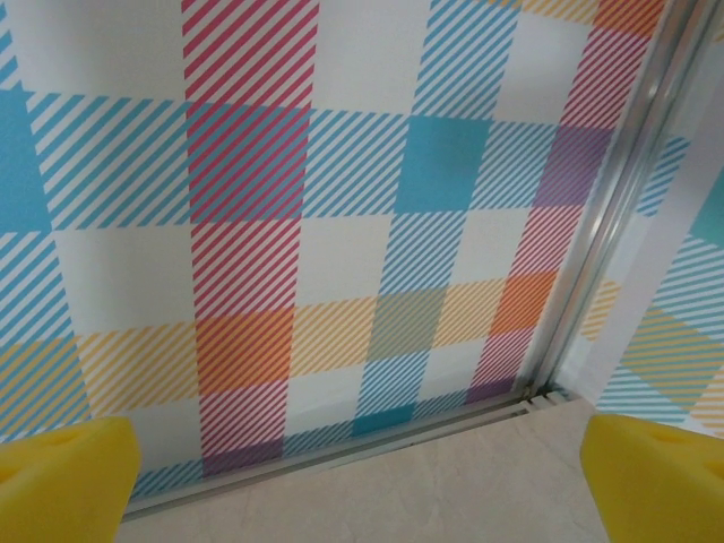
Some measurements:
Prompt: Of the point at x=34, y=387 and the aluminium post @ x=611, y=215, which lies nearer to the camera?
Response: the point at x=34, y=387

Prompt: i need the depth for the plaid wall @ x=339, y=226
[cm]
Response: 38.6cm

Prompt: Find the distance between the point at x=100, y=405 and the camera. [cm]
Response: 37.0cm

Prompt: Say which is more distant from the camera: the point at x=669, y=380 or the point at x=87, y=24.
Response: the point at x=669, y=380

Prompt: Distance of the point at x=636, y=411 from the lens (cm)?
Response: 52.7cm

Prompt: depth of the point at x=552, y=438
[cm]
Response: 52.2cm

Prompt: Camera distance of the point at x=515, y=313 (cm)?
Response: 56.5cm

